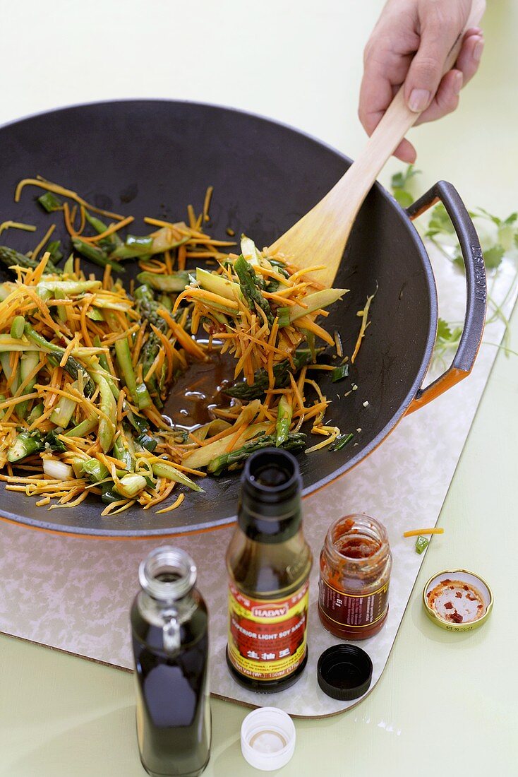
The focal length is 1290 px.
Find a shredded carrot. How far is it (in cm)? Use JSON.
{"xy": [61, 192], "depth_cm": 107.0}
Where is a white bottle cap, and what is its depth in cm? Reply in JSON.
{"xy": [267, 738], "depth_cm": 81.5}
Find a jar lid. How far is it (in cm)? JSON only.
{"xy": [457, 600], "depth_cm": 88.9}
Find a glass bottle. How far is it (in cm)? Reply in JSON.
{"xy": [269, 576], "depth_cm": 76.2}
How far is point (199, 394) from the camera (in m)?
1.01
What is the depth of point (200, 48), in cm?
137.7
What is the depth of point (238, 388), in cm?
97.6
